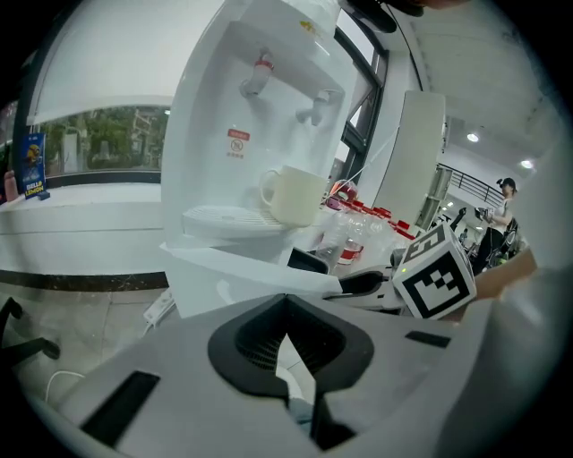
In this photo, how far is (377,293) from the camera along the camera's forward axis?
0.144 meters

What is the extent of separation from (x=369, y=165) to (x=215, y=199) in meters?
1.394

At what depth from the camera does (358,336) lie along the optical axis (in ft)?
0.167

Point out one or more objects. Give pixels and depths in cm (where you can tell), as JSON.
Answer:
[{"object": "cream mug", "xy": [291, 195], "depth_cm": 20.4}, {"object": "door", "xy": [233, 278]}, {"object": "white water dispenser", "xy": [260, 115]}]

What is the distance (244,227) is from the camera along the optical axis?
198 mm

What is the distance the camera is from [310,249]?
899 mm

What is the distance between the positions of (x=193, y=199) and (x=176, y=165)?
0.058m

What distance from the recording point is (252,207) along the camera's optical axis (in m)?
0.245

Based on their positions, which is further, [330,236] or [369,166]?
[369,166]

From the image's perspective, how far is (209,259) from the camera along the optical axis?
0.188 meters

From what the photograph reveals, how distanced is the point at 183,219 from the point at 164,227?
3.0 centimetres

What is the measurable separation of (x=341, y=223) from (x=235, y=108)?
0.785m

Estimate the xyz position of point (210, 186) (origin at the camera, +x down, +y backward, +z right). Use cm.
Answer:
(-6.9, -19.1, -11.7)

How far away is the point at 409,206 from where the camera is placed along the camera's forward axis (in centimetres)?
92.1

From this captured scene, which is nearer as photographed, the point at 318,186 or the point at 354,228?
the point at 318,186

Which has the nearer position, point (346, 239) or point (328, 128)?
point (328, 128)

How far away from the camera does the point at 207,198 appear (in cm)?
19.6

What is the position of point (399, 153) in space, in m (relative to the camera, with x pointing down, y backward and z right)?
(-0.687, -0.895, 1.011)
